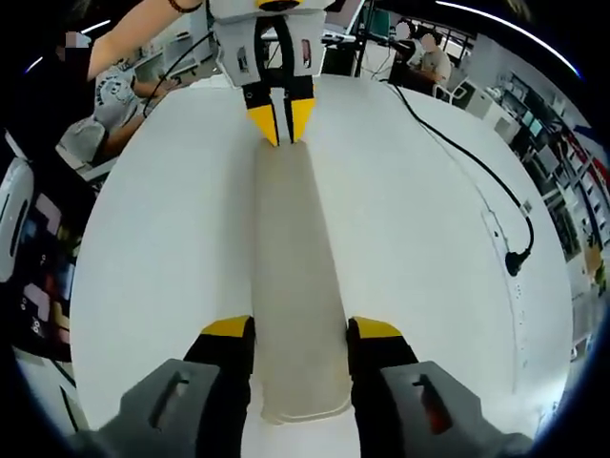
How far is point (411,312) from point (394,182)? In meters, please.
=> 0.144 m
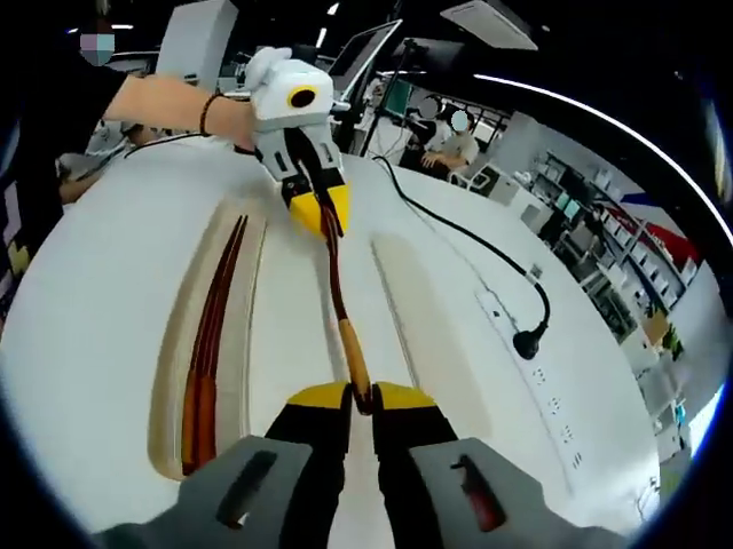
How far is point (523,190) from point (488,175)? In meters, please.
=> 0.560 m
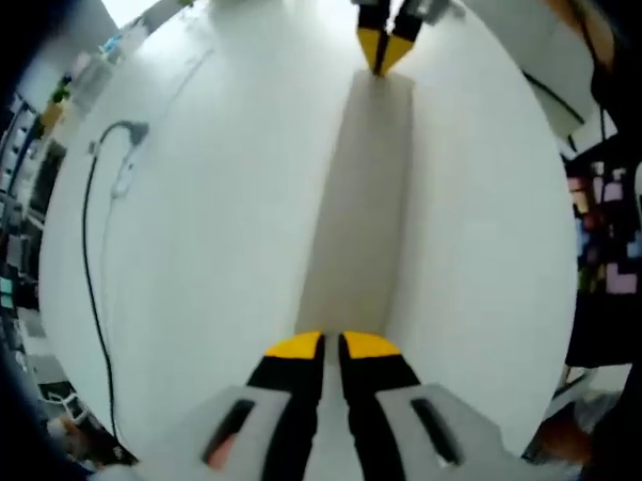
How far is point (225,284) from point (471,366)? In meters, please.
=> 0.210 m
